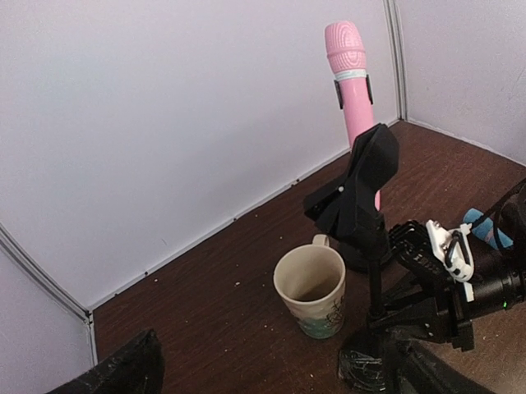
**If a loop walks image rows from top to bottom, which of the pink mic at <346, 52> or the white mug at <309, 274> does it hit first?**
The pink mic.

**Suppose a leash fixed at the camera lets a toy go as far as the pink mic at <346, 52> at most. Could the toy get to the white mug at <309, 274>?**
No.

**If a function returns true when its first argument is farther from the camera, does `check(the white mug at <309, 274>, the pink mic at <346, 52>)` return true?**
Yes.

